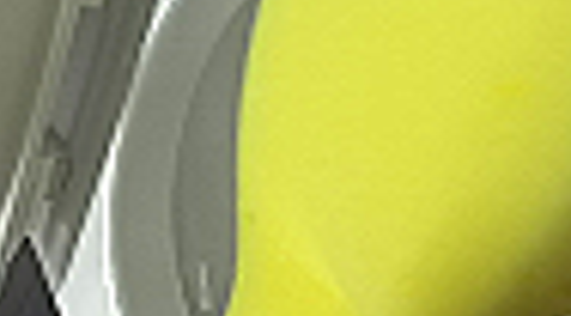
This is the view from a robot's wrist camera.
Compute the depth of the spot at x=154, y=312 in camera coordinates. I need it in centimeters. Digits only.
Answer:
35.4
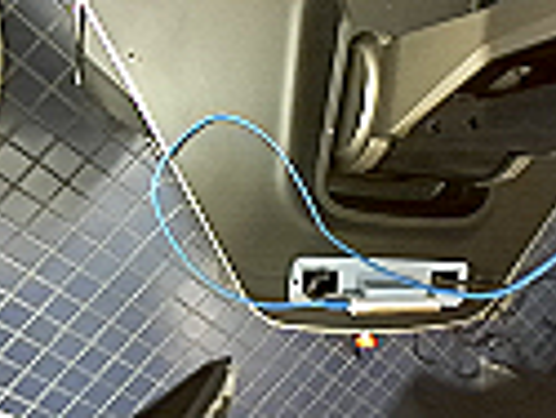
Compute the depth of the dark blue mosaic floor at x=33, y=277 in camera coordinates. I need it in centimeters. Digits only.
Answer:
68.5
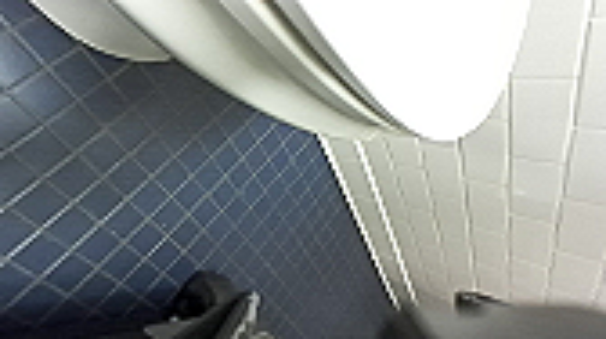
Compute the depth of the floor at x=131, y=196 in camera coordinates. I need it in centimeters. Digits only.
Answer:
53.4
